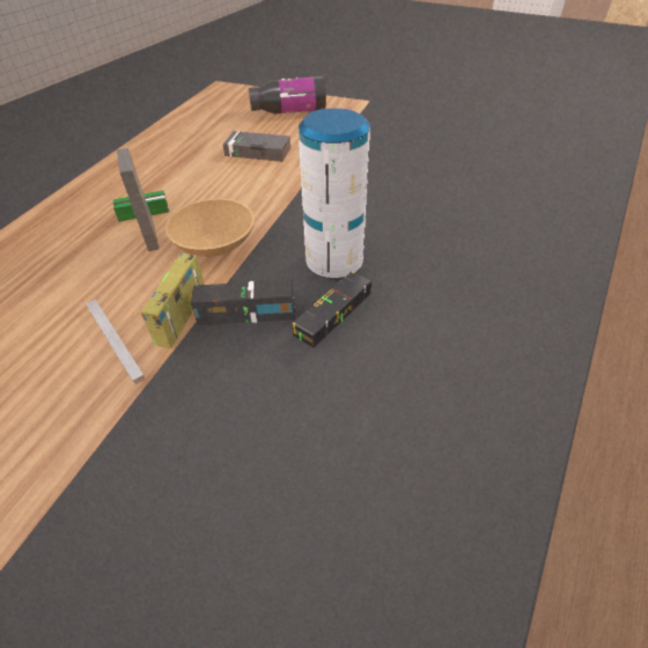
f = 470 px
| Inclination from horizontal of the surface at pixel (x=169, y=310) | 89 deg |
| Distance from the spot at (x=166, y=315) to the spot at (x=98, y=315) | 3.0 inches |
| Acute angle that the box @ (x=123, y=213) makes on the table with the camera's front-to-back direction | 72 deg |
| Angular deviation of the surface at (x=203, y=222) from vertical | 48 deg |
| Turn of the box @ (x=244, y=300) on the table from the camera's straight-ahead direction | 87 deg |
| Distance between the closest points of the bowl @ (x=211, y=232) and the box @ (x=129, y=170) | 0.5 inches |
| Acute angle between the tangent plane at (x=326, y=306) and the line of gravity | 90 deg |
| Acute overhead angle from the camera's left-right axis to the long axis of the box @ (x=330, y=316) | 51 deg |
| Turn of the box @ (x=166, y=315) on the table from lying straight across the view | 78 deg |
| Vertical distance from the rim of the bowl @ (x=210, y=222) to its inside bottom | 1.0 inches |
